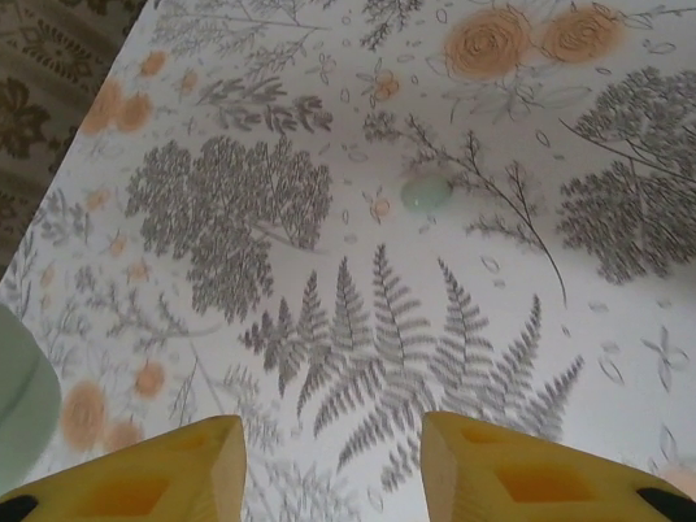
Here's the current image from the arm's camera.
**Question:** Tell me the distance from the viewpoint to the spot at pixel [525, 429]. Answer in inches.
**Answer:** The spot at pixel [525, 429] sits about 7.8 in away.

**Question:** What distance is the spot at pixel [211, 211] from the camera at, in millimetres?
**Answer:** Depth: 294 mm.

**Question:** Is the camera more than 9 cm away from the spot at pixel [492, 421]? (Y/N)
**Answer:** Y

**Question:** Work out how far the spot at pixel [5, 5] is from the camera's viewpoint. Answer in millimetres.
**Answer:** Roughly 366 mm.

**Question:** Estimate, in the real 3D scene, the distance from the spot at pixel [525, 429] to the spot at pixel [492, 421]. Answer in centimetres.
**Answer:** About 1.2 cm apart.

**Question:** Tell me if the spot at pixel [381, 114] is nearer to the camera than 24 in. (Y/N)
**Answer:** Y

